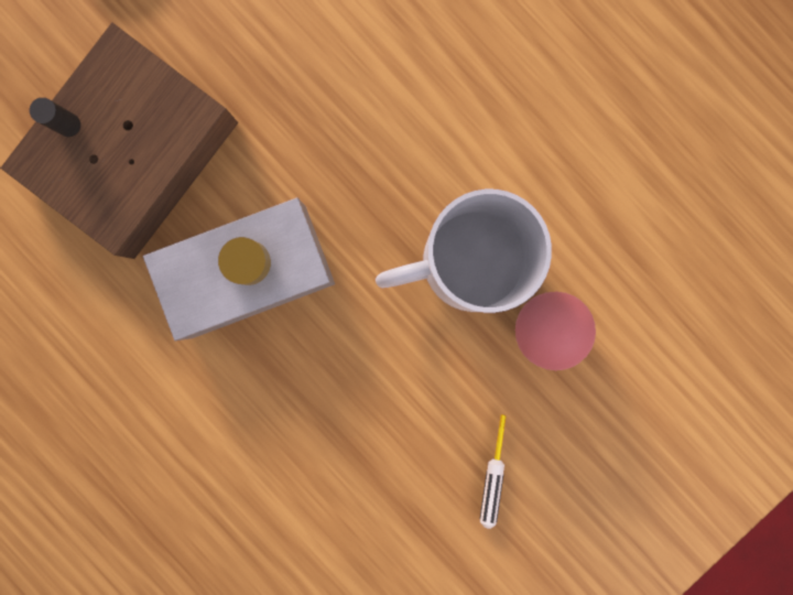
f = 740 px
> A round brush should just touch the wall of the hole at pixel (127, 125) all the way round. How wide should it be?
0.008 m
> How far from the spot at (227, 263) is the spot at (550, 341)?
0.225 m
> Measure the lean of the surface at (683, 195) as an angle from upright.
90 degrees
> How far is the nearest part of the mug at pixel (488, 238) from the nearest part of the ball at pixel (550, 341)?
0.009 m
